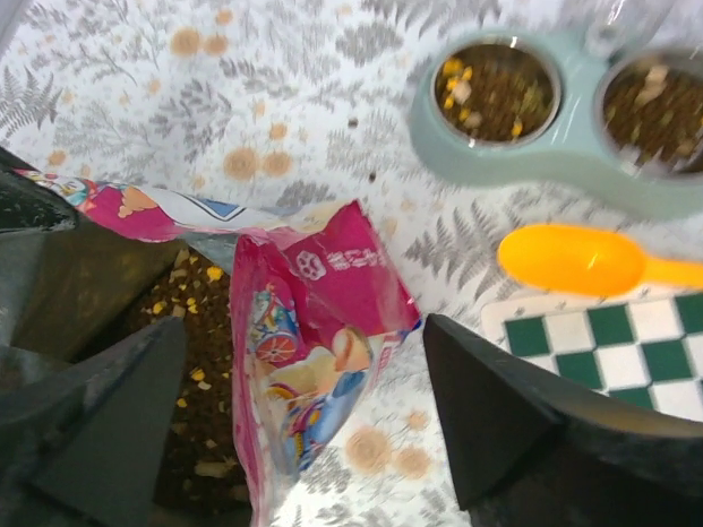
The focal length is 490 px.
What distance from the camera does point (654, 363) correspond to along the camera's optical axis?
46.0 centimetres

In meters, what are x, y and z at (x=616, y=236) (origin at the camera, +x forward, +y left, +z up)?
(0.449, -0.229, 0.023)

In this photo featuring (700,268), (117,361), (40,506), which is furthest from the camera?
(700,268)

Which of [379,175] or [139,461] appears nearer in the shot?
[139,461]

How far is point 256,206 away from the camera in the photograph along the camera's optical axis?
1.723 ft

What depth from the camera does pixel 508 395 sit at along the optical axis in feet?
0.307

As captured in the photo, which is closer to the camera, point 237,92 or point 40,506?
point 40,506

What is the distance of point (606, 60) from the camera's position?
0.472 meters

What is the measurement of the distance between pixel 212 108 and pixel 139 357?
504 millimetres

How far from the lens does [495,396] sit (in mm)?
100

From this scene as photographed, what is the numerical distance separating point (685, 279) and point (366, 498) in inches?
13.38

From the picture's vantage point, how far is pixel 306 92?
550 mm

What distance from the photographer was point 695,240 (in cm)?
48.2

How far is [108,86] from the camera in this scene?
575mm

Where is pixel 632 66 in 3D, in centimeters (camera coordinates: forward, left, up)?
(46.8, -25.3, 18.0)

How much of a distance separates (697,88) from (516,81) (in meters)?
0.156

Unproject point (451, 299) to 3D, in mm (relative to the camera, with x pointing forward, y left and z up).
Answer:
(487, -95, -35)

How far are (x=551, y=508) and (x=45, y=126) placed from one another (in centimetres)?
67.4

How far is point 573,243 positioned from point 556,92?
14.4cm

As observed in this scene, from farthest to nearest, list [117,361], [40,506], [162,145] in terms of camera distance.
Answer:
[162,145] > [117,361] > [40,506]

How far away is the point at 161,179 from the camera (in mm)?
542

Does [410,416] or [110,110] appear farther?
[110,110]

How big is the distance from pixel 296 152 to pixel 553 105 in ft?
0.841
